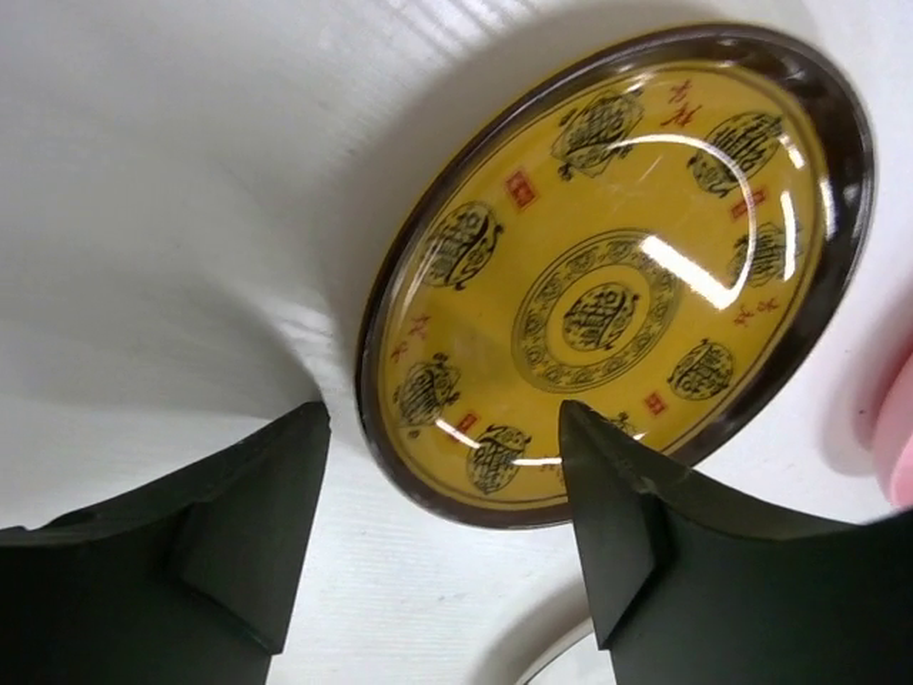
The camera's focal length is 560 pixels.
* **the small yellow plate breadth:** 146 millimeters
